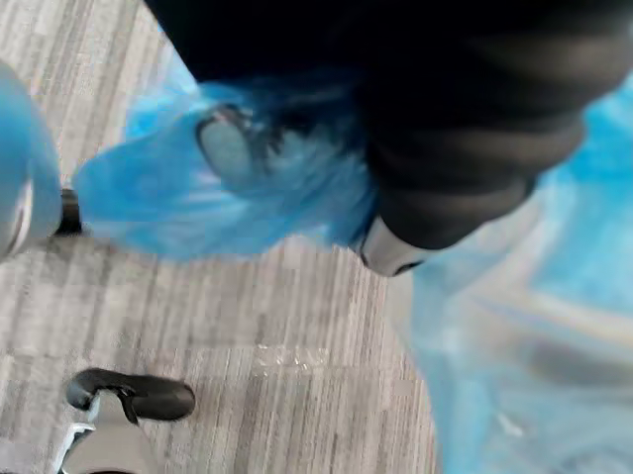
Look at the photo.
Looking through the camera, pixel <243, 301> is about 24.2 inches away.
Of the blue bag @ <247, 188> and pixel <244, 460>, the camera is farther from pixel <244, 460>.
Along the depth axis, pixel <284, 319> lies beyond pixel <455, 237> by 22.4 inches.
The camera sees pixel <404, 267> at a depth of 4.1 inches.
Of pixel <91, 250> and pixel <301, 162>, the more remote from the camera is pixel <91, 250>.
The segment joining pixel <284, 319> and pixel <91, 250> has a length of 14.7 inches.
